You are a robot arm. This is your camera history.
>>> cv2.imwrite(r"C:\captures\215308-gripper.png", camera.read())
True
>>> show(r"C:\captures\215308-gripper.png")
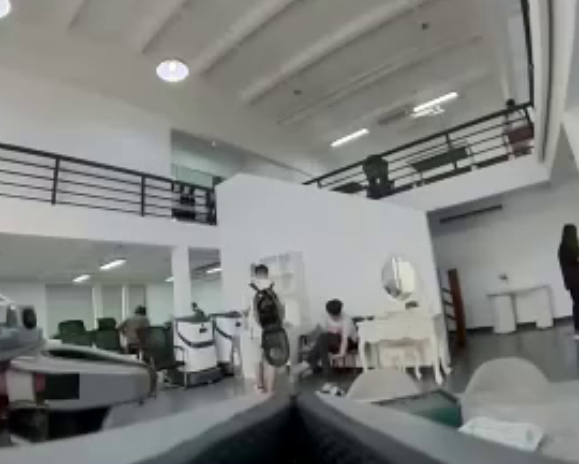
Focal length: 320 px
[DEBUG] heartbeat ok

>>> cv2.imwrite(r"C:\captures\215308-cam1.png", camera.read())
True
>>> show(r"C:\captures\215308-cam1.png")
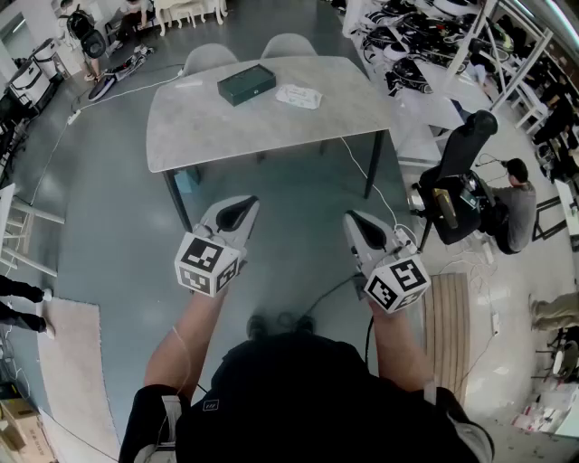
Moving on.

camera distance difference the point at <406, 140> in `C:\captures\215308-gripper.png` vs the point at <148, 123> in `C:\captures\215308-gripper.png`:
2.66 meters
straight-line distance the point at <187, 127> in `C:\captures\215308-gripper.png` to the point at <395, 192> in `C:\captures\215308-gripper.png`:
4.55 meters
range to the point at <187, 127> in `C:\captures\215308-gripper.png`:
6.70 meters
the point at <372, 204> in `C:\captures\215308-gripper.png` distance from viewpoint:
4.55 meters
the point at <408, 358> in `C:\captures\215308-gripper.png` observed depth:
3.75 meters
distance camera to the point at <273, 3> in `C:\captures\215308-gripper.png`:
5.20 meters
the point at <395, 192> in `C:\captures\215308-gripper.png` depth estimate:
5.89 meters
